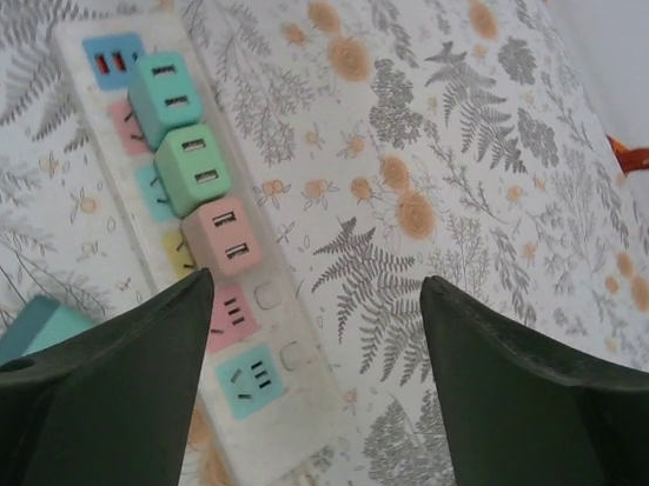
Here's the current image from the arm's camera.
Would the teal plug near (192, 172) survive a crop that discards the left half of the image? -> No
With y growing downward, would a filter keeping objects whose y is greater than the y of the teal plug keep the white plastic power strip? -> Yes
